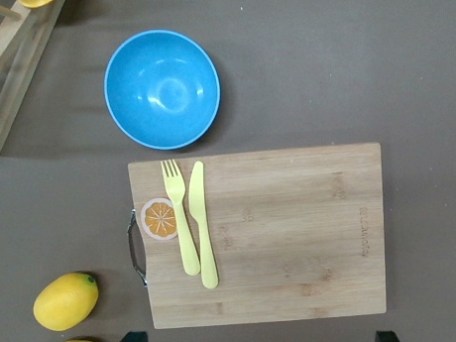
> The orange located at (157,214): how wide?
1.9 in
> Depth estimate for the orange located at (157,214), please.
20.0 in
